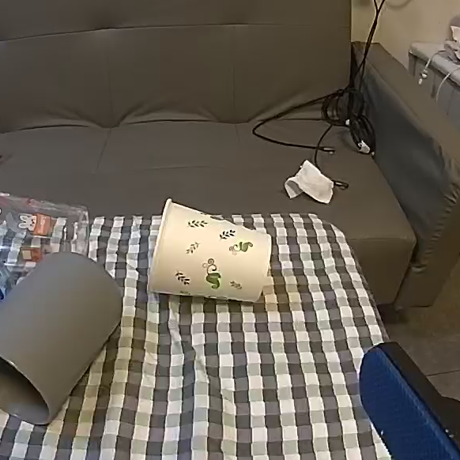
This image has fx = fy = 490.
If the plain grey cylindrical cup seen at (x=39, y=341) were nudged slightly rightward in the image, would it get farther sideways from the white paper cup seen at (x=205, y=256)?
no
Would a block dropped immediately to the image-right of the white paper cup seen at (x=205, y=256) crowd the space between the white paper cup seen at (x=205, y=256) and the plain grey cylindrical cup seen at (x=39, y=341)?
no
If you swept your eyes down from the top edge of the picture, which of the plain grey cylindrical cup seen at (x=39, y=341) or the white paper cup seen at (x=205, y=256) would you come to first?
the white paper cup
